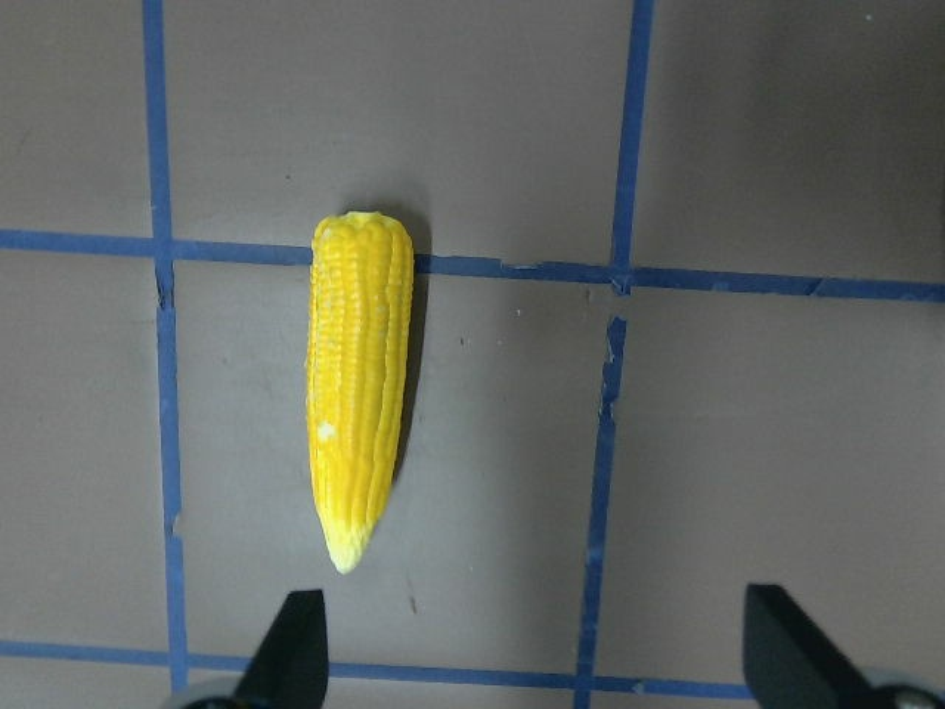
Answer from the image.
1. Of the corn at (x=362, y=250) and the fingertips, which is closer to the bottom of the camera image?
the fingertips
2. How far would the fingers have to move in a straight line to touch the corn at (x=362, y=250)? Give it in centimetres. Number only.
19.7
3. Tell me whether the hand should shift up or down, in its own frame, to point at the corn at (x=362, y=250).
up
